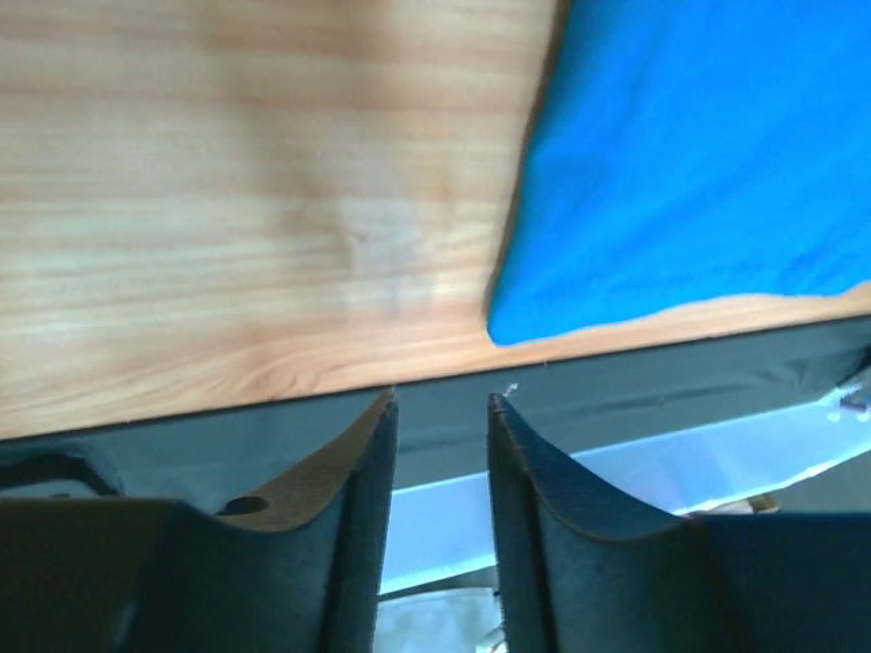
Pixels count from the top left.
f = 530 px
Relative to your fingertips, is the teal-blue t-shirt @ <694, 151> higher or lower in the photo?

higher

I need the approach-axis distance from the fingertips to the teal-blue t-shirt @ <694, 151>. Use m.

0.039

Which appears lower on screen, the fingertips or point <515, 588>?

point <515, 588>

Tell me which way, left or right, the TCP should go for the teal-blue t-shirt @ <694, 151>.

right

